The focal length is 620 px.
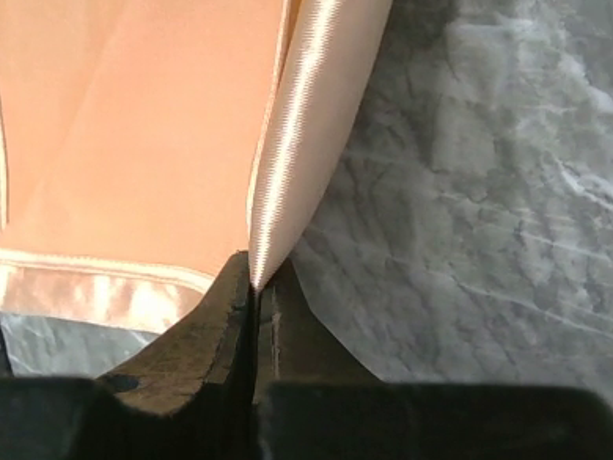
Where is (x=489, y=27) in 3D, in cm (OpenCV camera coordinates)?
(4.7, -5.2, 15.7)

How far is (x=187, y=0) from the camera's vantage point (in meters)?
0.21

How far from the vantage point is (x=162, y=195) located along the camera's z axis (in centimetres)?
23.4

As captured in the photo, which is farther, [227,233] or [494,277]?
[227,233]

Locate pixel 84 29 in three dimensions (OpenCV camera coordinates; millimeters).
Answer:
(-89, -80, 239)

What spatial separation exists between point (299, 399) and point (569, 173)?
0.14 m

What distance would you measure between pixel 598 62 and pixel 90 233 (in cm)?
20.4

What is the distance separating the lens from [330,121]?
0.14m

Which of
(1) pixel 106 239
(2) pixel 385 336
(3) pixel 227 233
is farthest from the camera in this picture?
(1) pixel 106 239

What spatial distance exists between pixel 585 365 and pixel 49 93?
22.9 cm

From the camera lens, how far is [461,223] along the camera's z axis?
174 mm

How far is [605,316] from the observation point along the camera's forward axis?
0.522 ft

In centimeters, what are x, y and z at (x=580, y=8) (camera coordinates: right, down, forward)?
(6.4, -5.2, 14.4)

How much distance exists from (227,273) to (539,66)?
92mm

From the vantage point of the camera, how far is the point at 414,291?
0.19 meters

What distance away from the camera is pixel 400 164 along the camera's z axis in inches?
7.08

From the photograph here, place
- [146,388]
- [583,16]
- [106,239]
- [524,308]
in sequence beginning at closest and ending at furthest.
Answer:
[146,388]
[583,16]
[524,308]
[106,239]

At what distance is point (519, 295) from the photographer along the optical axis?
170 millimetres

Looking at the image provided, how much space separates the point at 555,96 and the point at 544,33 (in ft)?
0.05

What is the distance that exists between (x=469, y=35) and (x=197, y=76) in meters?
0.10

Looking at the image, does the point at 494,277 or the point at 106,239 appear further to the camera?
the point at 106,239

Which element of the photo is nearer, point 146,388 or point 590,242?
point 146,388

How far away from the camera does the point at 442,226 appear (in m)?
0.18
